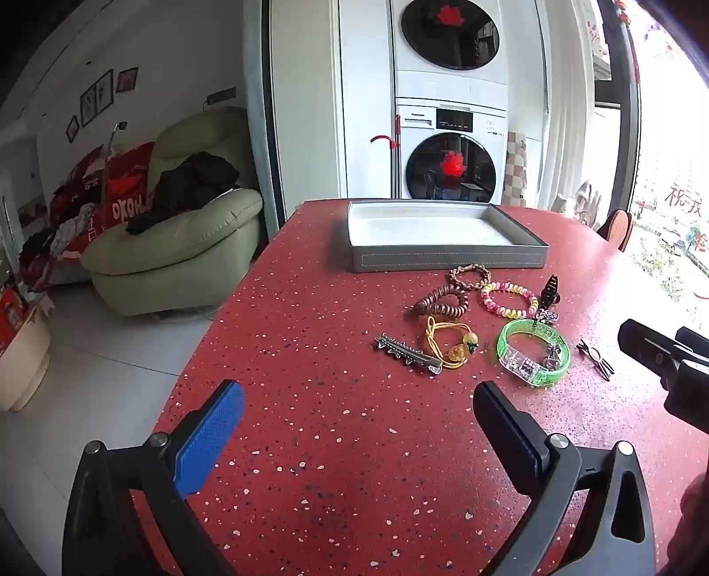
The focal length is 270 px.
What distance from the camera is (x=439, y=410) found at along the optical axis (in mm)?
182

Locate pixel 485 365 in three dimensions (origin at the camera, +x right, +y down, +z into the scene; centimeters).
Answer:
(11.0, 5.3, 21.2)

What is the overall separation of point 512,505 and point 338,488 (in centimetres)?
11.2

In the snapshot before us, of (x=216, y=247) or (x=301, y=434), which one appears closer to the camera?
(x=301, y=434)

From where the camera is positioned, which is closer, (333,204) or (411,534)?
(411,534)

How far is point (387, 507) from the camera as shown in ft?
0.42

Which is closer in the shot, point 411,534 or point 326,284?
point 411,534

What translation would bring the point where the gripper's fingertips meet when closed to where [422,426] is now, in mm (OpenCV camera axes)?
(45, 51, 42)

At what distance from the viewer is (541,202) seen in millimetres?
1160

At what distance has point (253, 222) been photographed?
1.09 m

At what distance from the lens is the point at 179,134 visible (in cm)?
116.6

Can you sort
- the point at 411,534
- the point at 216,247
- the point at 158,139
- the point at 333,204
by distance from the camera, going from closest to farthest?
the point at 411,534 < the point at 333,204 < the point at 216,247 < the point at 158,139

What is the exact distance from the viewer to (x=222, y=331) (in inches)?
10.44

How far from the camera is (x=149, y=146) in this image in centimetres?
125.7

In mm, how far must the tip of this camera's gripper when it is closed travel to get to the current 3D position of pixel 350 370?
91

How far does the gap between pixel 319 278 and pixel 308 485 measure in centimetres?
24.7

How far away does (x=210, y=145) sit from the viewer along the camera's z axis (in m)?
1.19

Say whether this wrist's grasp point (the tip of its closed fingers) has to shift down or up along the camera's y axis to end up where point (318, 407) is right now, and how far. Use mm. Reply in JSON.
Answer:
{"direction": "down", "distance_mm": 43}

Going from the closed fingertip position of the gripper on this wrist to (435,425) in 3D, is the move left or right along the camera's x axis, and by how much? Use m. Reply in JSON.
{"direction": "right", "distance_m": 0.055}

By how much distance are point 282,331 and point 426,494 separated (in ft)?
0.65

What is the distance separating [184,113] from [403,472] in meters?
2.47

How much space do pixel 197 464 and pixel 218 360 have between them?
189mm

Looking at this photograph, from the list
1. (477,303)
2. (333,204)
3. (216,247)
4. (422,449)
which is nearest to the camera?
(422,449)

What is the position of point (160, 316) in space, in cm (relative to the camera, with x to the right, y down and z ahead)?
(-102.0, 6.9, 115.0)

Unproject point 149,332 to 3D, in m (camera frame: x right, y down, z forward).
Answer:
(-1.021, 0.147, 1.057)

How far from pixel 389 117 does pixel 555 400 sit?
138.9cm

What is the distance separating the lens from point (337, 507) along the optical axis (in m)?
0.13
